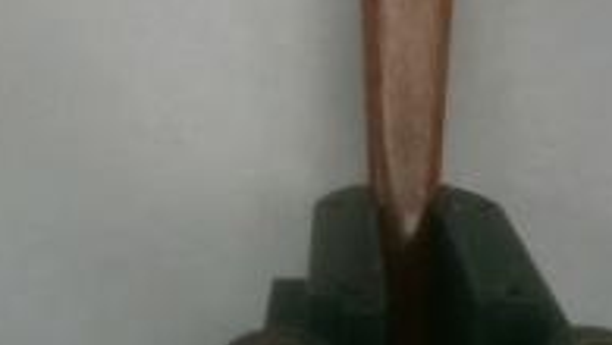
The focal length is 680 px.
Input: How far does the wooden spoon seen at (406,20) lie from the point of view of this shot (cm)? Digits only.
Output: 8.8
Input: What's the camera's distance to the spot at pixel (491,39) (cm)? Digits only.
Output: 12.1
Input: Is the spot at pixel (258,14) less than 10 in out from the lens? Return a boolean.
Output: True
